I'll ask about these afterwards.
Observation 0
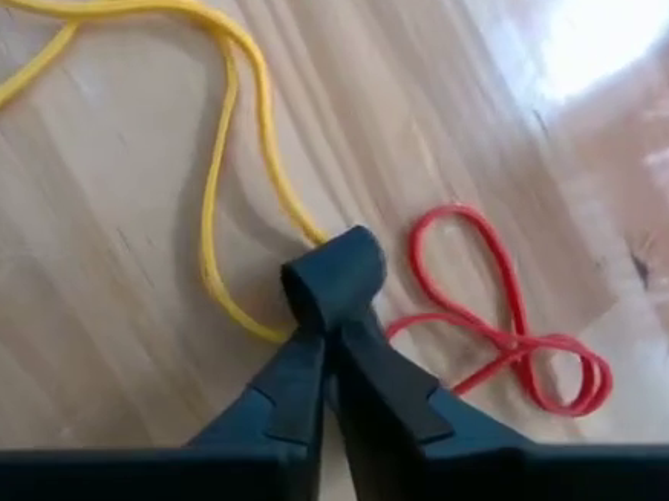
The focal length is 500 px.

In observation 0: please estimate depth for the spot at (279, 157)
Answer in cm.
The depth of the spot at (279, 157) is 11.9 centimeters.
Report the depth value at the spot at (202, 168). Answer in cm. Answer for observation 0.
Looking through the camera, the spot at (202, 168) is about 11.1 centimeters away.
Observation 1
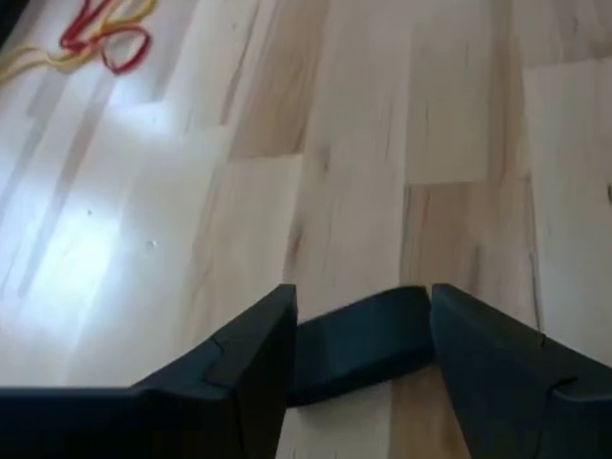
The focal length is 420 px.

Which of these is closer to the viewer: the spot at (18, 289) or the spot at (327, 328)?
Of the spot at (18, 289) and the spot at (327, 328), the one in front from the camera's view is the spot at (327, 328).
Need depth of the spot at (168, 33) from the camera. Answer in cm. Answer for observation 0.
The scene depth at the spot at (168, 33) is 10.9 centimeters.
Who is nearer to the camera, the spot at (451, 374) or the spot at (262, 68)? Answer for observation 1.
The spot at (451, 374) and the spot at (262, 68) differ in depth, and the closer of them is the spot at (451, 374).
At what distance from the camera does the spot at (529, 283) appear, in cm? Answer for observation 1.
The scene depth at the spot at (529, 283) is 12.5 centimeters.
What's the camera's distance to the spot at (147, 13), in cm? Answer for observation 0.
The depth of the spot at (147, 13) is 10.7 centimeters.
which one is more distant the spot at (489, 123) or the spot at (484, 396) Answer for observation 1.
Depth comparison of the spot at (489, 123) and the spot at (484, 396): the farther is the spot at (489, 123).
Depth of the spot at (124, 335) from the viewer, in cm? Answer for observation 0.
Measured from the camera, the spot at (124, 335) is 10.3 centimeters away.
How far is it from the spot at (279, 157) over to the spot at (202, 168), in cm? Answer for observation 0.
The segment joining the spot at (279, 157) and the spot at (202, 168) has a length of 1.9 centimeters.
